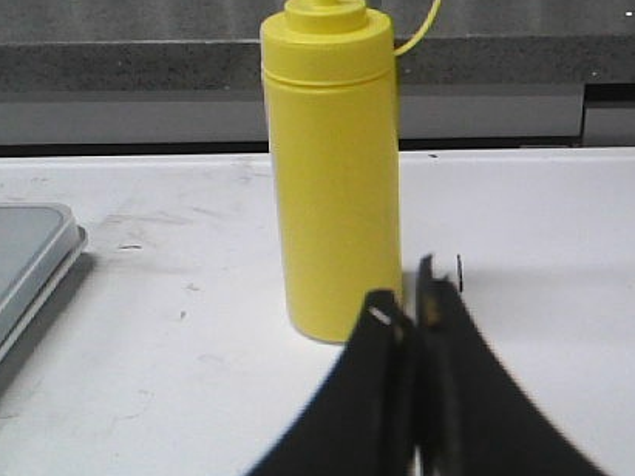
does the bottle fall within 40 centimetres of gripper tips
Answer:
Yes.
